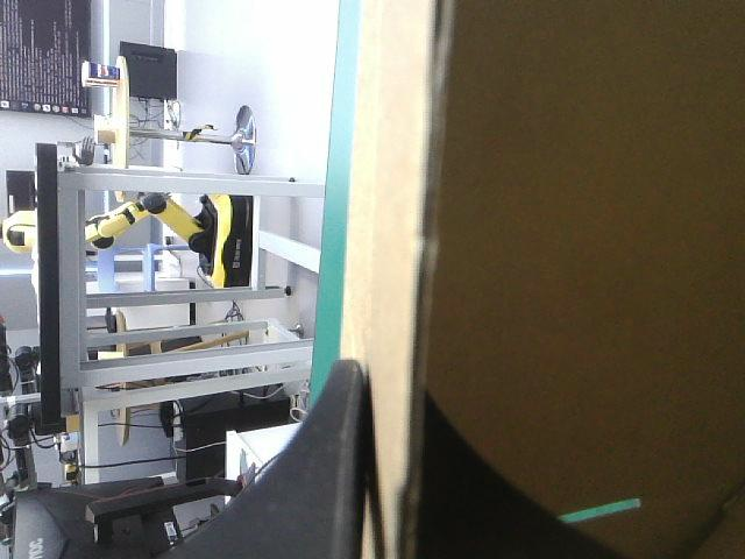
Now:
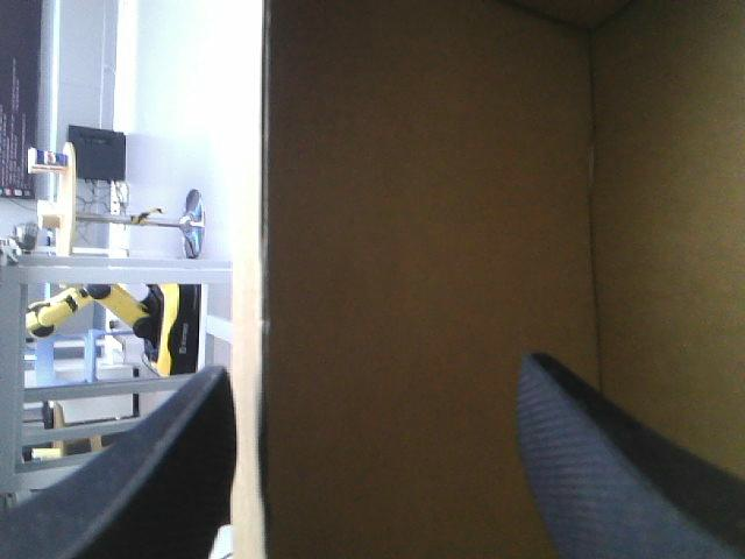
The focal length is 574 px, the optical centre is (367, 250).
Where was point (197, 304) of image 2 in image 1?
[249, 220]
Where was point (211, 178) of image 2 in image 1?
[262, 95]
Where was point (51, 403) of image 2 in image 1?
[114, 310]
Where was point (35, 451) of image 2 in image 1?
[100, 353]
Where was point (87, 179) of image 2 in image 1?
[141, 98]
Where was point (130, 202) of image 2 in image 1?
[183, 120]
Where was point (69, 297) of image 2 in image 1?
[126, 210]
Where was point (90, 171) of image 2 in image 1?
[143, 89]
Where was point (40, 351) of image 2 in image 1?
[101, 262]
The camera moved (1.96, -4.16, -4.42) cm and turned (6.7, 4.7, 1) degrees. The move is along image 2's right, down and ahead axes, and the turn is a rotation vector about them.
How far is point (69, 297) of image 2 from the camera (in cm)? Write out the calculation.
In image 1: (126, 210)
Lens distortion: small
Corrected for the turn = (126, 210) rotated by (-6.7, -4.7, -1) degrees = (69, 282)
Disparity in y = 282 - 297 = -15 px
Pixels from centre = 282 - 250 = 32 px
Depth = (focal length × move down - pixels from centre × move ahead) / disparity = (574 × (-4.16) - 32 × (-4.42)) / (-15) = (-2387.84 - (-141.44)) / (-15) = -2246.4 / (-15) = 149.8 cm
